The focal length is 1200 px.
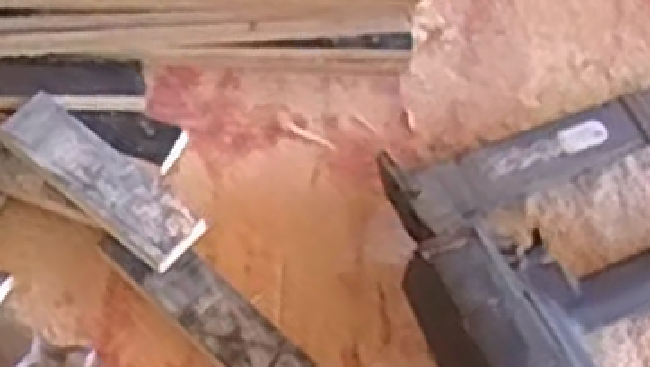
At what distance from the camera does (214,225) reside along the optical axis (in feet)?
2.94

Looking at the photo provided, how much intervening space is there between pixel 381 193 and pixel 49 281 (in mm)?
255

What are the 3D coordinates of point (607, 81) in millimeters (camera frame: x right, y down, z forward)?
(230, -83, 990)

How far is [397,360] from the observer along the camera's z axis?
853 millimetres

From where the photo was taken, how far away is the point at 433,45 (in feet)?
3.25

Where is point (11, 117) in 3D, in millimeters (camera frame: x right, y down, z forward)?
(-228, -48, 868)

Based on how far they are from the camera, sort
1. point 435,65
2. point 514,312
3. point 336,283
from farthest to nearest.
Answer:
point 435,65
point 336,283
point 514,312

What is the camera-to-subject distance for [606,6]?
102.4 centimetres

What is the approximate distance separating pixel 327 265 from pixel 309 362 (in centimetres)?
8.4

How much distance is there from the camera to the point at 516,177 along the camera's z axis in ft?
2.90

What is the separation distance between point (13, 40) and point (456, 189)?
35.3 centimetres

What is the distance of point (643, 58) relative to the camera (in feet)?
3.29

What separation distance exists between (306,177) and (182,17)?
0.506 feet

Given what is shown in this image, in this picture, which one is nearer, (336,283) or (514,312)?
(514,312)

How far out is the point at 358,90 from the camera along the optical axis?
96.3 cm

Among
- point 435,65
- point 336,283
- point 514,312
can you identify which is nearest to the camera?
point 514,312

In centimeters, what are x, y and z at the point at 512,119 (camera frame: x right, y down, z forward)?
(14.8, -5.0, 95.9)

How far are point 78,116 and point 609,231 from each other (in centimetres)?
41.5

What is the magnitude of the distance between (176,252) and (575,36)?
0.39m

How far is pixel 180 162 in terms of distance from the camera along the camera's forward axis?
0.92 m

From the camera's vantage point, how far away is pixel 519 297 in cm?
80.9

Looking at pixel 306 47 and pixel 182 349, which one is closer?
pixel 182 349

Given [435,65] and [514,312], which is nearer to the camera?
[514,312]
